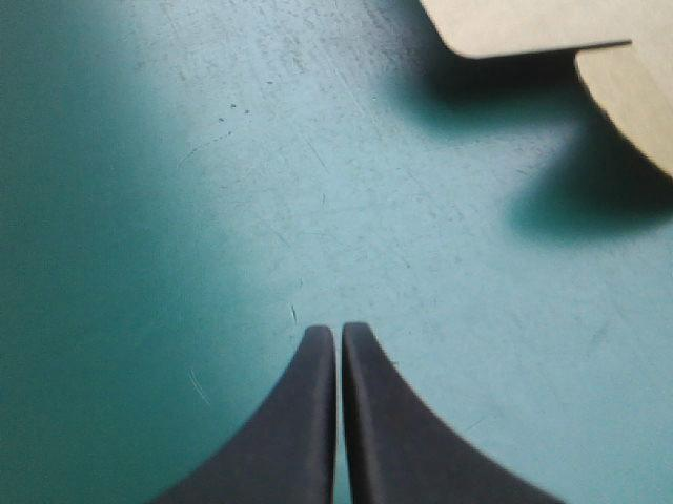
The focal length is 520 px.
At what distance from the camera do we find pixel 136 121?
327mm

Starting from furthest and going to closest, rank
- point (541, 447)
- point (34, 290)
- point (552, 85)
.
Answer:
point (552, 85) > point (34, 290) > point (541, 447)

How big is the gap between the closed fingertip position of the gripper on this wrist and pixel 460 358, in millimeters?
135

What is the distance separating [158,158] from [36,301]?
102 mm

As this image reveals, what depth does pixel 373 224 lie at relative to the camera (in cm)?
28.0

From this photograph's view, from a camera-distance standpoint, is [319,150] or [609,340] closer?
[609,340]

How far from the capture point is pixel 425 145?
0.31m

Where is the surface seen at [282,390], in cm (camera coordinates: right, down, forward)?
(-0.8, 2.8, 8.8)

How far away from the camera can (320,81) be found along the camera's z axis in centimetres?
34.0

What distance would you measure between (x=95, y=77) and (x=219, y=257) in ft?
0.56

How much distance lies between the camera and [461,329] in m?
0.25

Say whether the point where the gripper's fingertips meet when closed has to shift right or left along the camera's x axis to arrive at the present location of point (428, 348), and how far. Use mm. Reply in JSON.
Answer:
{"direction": "right", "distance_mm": 43}

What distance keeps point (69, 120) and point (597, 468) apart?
1.111ft

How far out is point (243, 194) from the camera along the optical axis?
0.29 meters

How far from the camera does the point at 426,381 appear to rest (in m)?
0.23

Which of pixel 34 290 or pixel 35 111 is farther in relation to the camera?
pixel 35 111

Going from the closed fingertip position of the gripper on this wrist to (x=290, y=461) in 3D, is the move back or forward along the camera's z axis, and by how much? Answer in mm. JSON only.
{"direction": "back", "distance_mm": 53}

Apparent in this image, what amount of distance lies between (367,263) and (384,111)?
10.7cm

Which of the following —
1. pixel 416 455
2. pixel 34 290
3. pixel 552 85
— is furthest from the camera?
pixel 552 85

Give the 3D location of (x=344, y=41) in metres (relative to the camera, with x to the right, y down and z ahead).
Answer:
(0.008, -0.128, 0.360)

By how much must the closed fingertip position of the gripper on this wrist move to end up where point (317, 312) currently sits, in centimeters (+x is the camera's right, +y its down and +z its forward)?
(-0.9, 1.1, 13.4)

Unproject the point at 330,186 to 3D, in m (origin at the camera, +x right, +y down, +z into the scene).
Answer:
(-0.001, -0.023, 0.294)

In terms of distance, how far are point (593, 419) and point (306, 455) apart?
0.655 ft

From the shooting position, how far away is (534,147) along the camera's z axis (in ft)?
1.00

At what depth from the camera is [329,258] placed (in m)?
0.27

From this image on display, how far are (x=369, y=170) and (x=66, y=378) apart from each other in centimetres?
18.6

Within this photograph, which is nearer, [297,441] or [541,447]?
[297,441]
